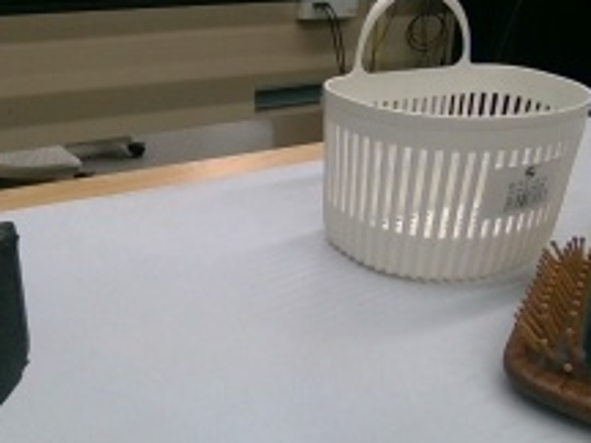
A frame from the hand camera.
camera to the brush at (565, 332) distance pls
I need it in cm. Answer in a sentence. The brush at (565, 332) lies at roughly 26.2 centimeters from the camera.
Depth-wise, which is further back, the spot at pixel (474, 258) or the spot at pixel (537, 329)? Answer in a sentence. Of the spot at pixel (474, 258) and the spot at pixel (537, 329), the one with the larger depth is the spot at pixel (474, 258).
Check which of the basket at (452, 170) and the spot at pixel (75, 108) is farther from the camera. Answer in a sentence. Depth comparison of the basket at (452, 170) and the spot at pixel (75, 108): the farther is the spot at pixel (75, 108).
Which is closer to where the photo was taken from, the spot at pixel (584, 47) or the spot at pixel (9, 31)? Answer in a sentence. Of the spot at pixel (9, 31) and the spot at pixel (584, 47), the one nearer the lens is the spot at pixel (9, 31).
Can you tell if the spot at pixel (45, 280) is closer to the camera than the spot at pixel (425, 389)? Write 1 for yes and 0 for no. 0
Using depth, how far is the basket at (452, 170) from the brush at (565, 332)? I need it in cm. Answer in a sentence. The estimated distance from the brush at (565, 332) to the basket at (452, 170) is 9.6 centimeters.
